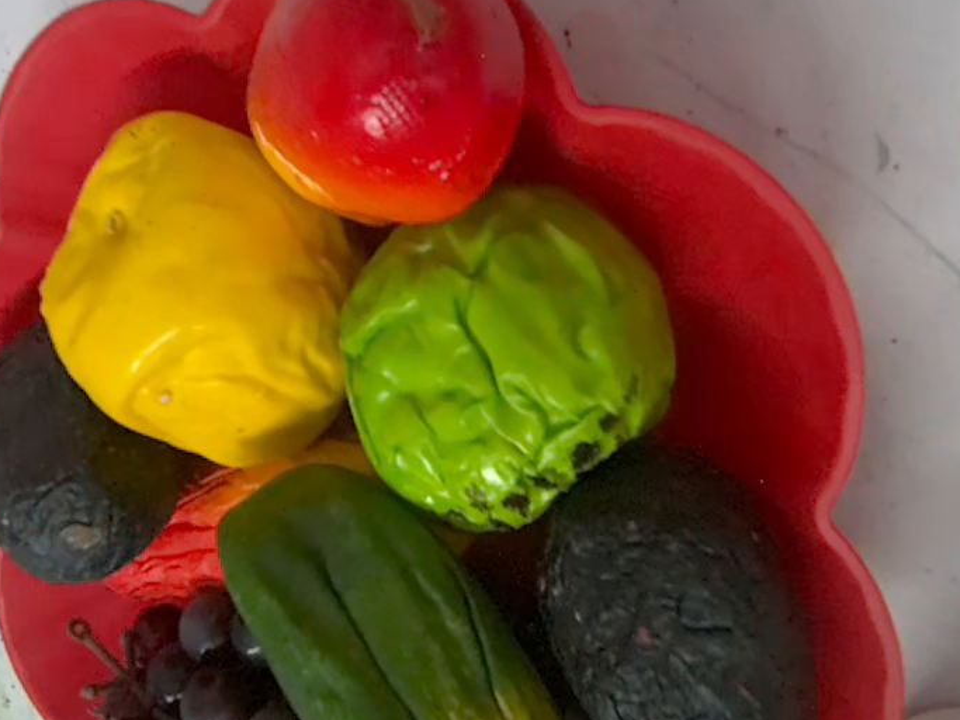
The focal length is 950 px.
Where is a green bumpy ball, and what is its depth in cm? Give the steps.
Position in the image: (505, 314)
Edge pixels: (354, 417), (664, 297)
Size in pixels = sqrt((664 - 354)**2 + (417 - 297)**2) = 332 px
Actual size ~ 6.8 cm
Distance from the camera = focal length * actual size / size in pixels = 950 * 6.8 / 332 = 19.5 cm
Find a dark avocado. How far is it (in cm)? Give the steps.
Position in the image: (665, 601)
Edge pixels: (577, 702), (792, 603)
Size in pixels = sqrt((792 - 577)**2 + (702 - 603)**2) = 237 px
Actual size ~ 4.5 cm
Distance from the camera = focal length * actual size / size in pixels = 950 * 4.5 / 237 = 18.0 cm
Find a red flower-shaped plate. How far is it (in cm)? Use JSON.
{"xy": [768, 408], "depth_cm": 19.7}
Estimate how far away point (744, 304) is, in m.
0.19
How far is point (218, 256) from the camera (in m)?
0.20
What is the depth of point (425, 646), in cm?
19.2
